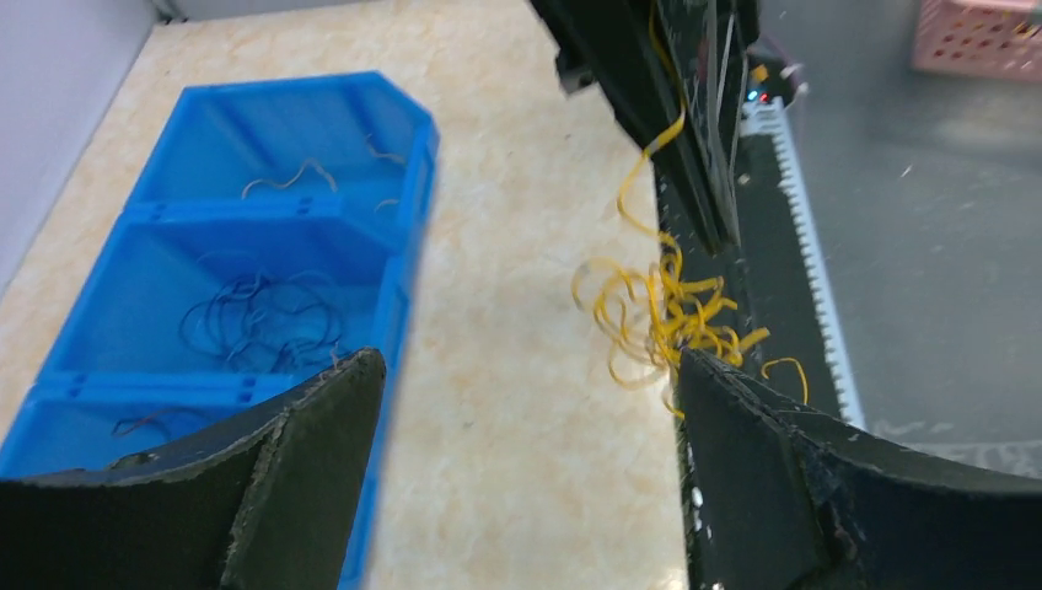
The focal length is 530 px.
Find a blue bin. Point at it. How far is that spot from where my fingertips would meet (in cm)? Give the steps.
Where the fingertips would meet: at (529, 364), depth ≈ 14.9 cm
Blue bin: at (284, 144), depth ≈ 56.4 cm
Ahead = object depth − fingertip depth = 56.4 − 14.9 = 41.5 cm
Right of the fingertips ≈ -26.2 cm
Down from the fingertips ≈ -18.0 cm
Total distance = √(ahead² + right² + down²) = √(41.5² + (-26.2)² + (-18.0)²) = 52.3 cm
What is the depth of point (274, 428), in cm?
8.9
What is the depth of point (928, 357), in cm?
40.5
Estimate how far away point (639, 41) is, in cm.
15.5
